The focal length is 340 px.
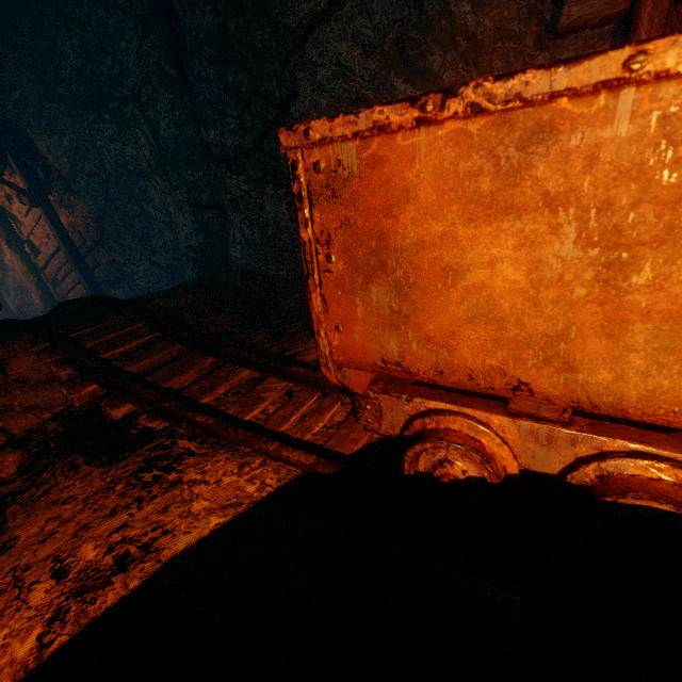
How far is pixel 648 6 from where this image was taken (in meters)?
1.95

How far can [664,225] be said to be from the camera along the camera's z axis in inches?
23.8

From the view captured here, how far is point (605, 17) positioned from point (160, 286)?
7558 mm

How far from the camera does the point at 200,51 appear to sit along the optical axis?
4.05 meters

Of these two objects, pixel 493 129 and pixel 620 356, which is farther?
pixel 620 356

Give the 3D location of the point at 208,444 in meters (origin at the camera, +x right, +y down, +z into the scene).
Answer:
(-0.76, 0.59, 1.94)

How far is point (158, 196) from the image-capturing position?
18.2 ft

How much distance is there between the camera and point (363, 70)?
345 cm

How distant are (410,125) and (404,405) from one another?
984mm

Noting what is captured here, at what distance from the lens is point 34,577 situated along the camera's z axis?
51.2 inches

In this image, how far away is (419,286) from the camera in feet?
2.89

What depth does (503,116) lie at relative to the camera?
0.66 m

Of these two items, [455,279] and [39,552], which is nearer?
[455,279]

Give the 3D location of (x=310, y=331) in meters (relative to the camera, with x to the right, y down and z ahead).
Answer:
(-0.29, -0.09, 3.23)

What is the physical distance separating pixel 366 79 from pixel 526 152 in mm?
3655

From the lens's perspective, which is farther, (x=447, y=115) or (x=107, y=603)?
(x=107, y=603)

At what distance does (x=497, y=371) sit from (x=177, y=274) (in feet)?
21.5

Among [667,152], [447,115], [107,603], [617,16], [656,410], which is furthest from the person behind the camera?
[617,16]

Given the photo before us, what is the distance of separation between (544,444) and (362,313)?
773 mm

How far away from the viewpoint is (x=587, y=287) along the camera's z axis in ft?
2.29

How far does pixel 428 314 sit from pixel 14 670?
165cm

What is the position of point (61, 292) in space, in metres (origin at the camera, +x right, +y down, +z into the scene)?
(-6.87, -1.19, 8.38)

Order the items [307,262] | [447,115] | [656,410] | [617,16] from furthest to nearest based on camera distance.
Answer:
[617,16], [307,262], [656,410], [447,115]
